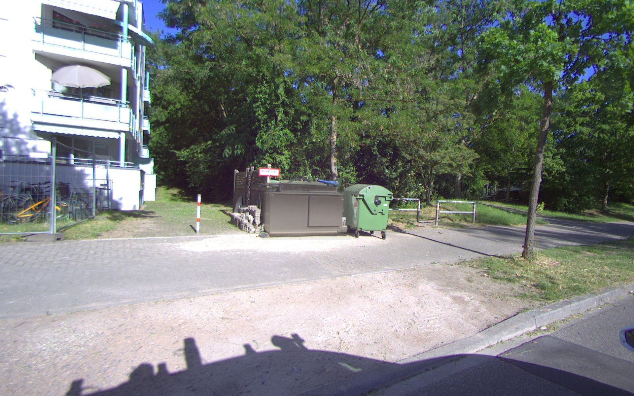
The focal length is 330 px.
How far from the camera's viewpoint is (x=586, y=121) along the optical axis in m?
27.6

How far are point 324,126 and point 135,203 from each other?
364 inches

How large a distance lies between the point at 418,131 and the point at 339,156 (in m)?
4.04

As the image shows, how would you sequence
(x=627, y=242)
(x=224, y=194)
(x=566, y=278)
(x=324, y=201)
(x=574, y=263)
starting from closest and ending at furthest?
1. (x=566, y=278)
2. (x=574, y=263)
3. (x=324, y=201)
4. (x=627, y=242)
5. (x=224, y=194)

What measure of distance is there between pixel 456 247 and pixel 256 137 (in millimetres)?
8694

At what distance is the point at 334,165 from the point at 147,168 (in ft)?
58.5

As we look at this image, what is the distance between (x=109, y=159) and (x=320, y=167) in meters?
9.36

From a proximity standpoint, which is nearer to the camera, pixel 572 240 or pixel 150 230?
pixel 150 230

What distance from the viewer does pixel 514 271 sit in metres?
6.00

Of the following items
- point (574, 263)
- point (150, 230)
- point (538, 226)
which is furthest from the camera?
point (538, 226)

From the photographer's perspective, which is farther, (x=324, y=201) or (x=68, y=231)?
(x=324, y=201)

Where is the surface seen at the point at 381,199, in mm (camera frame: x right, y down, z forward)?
(1713, -19, 9039)

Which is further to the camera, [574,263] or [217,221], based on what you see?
[217,221]

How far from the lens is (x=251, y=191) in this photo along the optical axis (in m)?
10.3

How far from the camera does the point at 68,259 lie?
5.28 m

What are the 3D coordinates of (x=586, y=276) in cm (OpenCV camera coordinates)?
(477, 130, 581)

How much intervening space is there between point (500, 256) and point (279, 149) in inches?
345

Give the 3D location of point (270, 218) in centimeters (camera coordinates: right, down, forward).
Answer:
(-123, 44, 822)

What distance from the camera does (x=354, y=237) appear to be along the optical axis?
8627 mm

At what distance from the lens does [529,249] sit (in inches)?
280

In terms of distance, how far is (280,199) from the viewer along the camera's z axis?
847 centimetres

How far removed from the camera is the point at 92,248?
591cm

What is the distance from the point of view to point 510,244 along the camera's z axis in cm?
936
